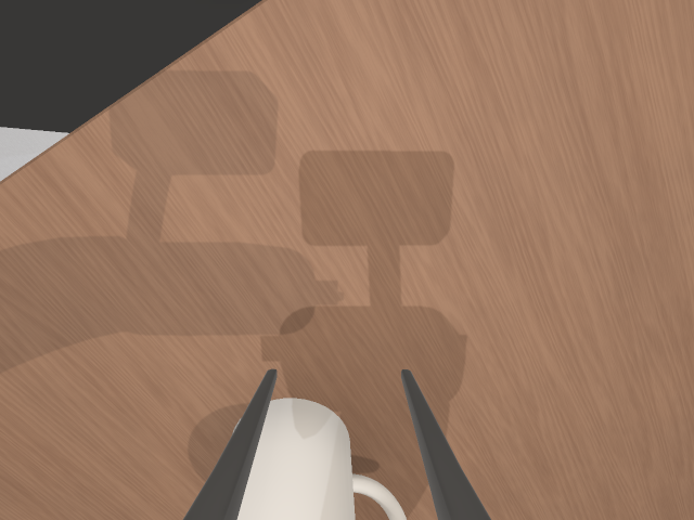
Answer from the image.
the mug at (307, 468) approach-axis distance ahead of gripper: 2.4 centimetres
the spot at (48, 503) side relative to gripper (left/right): left
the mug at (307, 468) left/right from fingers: 1.7 centimetres left
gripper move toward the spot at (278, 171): 3.2 centimetres left, 7.4 centimetres up, 6.6 centimetres forward
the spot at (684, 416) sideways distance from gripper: 25.2 centimetres right
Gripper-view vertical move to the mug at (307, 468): down
